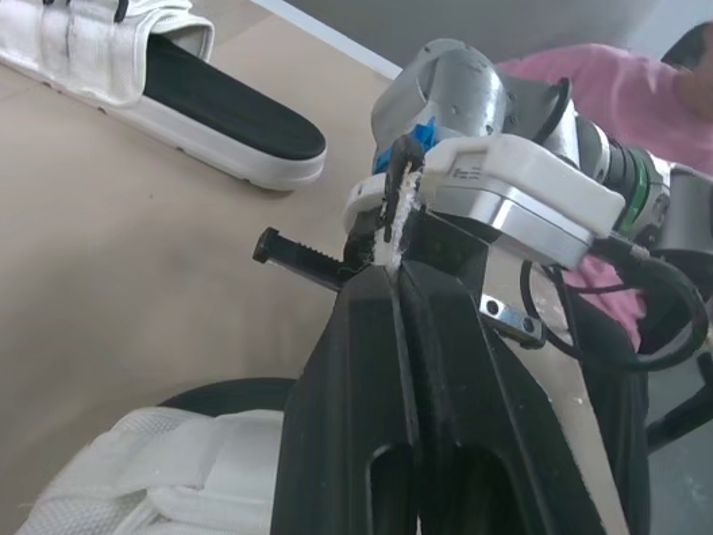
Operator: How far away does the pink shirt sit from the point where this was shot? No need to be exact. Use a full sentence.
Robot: The pink shirt sits 82 centimeters from the camera.
